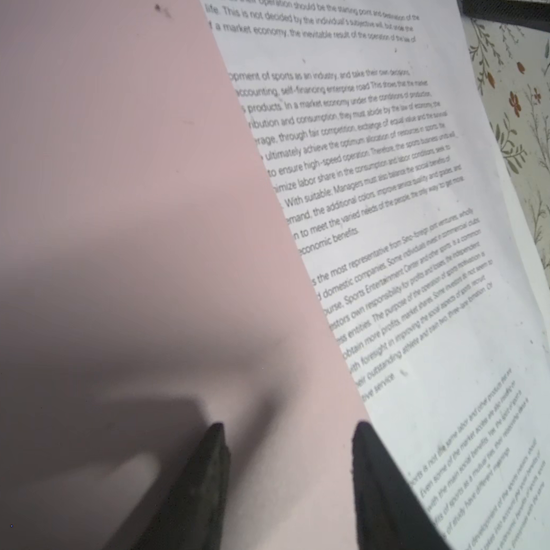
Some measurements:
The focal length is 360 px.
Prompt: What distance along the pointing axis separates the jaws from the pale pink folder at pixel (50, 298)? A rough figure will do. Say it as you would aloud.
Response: seven millimetres

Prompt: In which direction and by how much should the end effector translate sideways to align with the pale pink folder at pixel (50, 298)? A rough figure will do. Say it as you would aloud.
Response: left by fifty-four millimetres

